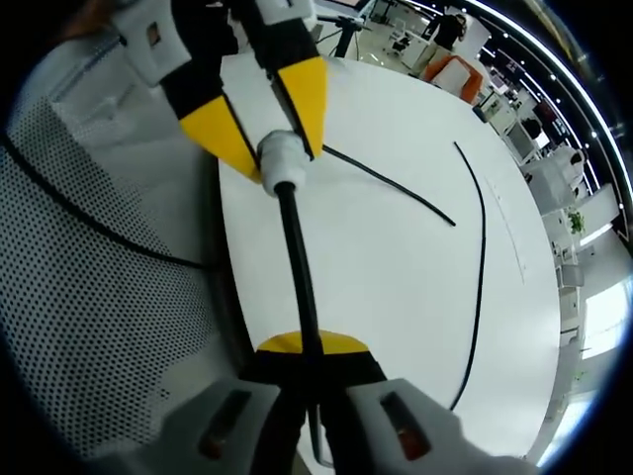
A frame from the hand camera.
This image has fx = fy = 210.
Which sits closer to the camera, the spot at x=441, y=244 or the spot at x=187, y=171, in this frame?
the spot at x=187, y=171

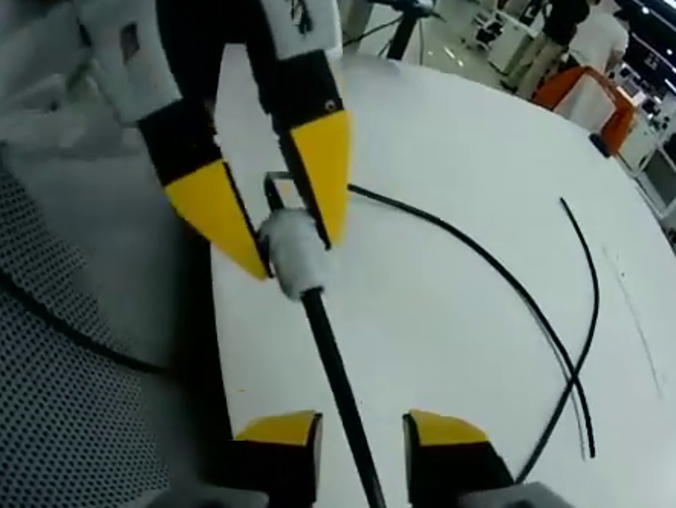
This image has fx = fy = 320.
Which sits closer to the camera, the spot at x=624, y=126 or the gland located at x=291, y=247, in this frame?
the gland located at x=291, y=247

